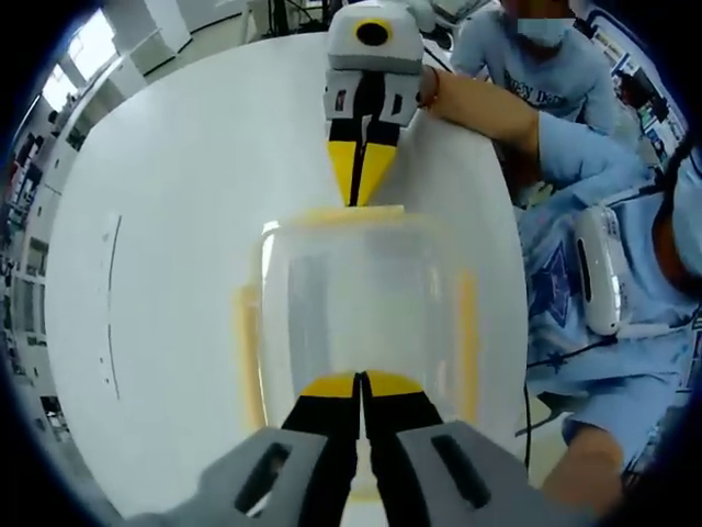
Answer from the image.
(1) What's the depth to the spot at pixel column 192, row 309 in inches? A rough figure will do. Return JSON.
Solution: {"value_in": 8}
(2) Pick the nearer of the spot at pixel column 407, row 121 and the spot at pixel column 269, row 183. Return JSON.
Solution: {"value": "spot at pixel column 407, row 121"}
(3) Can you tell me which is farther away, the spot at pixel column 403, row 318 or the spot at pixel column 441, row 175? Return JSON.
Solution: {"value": "spot at pixel column 441, row 175"}
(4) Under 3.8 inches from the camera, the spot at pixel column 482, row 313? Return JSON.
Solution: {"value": false}
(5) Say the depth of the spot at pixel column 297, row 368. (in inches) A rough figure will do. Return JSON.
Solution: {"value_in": 8}
